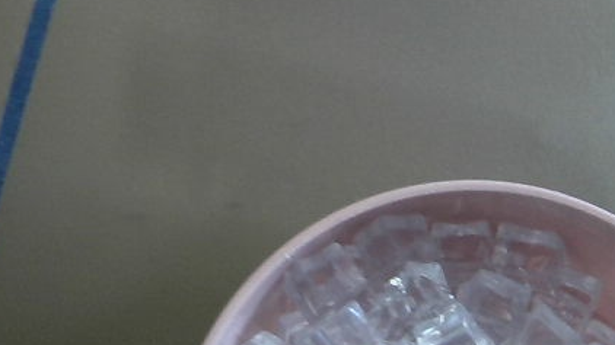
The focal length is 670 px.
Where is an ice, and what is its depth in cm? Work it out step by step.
Location: (497, 300)
Edges: (476, 318), (518, 283)
Span in the image = sqrt((518 - 476)**2 + (318 - 283)**2) = 55 px
Physical span ~ 2.3 cm
Depth = focal length * physical span / span in the image = 670 * 2.3 / 55 = 28.0 cm
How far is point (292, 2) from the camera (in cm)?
33.1
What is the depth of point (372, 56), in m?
0.329
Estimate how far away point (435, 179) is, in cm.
32.5
